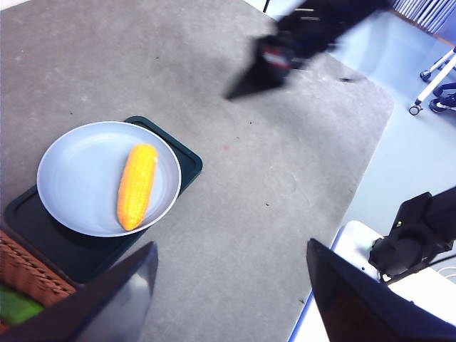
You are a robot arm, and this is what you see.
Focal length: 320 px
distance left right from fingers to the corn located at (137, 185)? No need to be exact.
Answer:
left 14 cm
